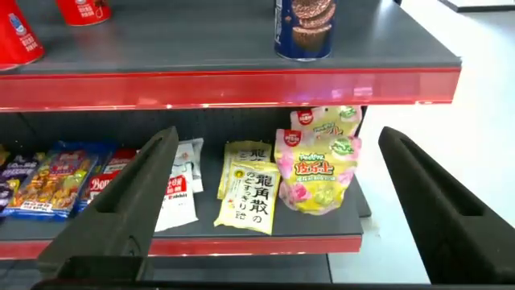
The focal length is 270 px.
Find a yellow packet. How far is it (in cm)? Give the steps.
Location: (252, 190)
Edge pixels: (227, 191), (275, 199)
Apparent span = √((275 − 227)² + (199 − 191)²) = 49 px
Physical span ≈ 11.7 cm
Distance = focal length × physical span ÷ apparent span = 270 × 11.7 ÷ 49 = 64.5 cm
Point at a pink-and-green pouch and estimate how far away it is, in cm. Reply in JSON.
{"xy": [319, 161], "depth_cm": 54.7}
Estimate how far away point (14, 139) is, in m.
0.78
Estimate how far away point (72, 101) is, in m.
0.30
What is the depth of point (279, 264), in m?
0.96
